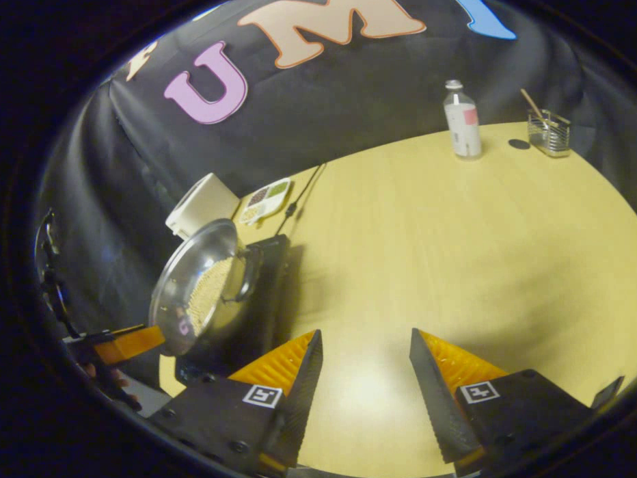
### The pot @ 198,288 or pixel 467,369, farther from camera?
The pot @ 198,288

